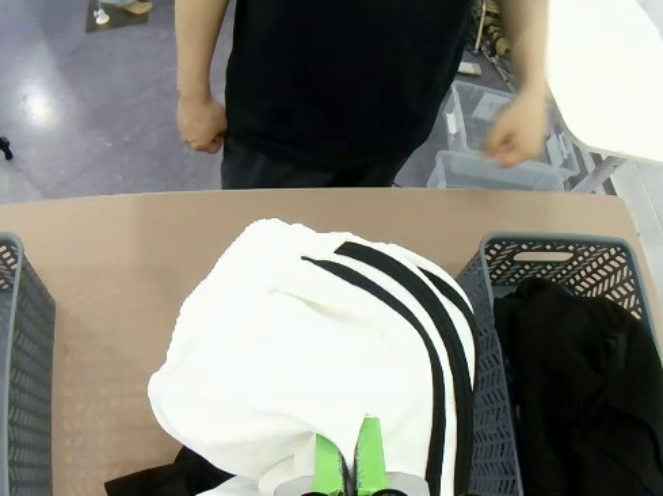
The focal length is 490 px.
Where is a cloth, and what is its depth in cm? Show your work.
Location: (248, 170)
Edge pixels: (223, 162), (391, 183)
Size in the image = √((391 − 223)² + (183 − 162)²) = 169 px
Actual size ≈ 28.9 cm
Depth = focal length × actual size ÷ size in the image = 490 × 28.9 ÷ 169 = 83.8 cm
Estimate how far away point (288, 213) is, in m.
0.581
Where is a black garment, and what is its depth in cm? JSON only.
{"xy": [604, 454], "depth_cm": 36.7}
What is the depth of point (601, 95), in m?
0.835
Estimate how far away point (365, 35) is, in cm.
52.7
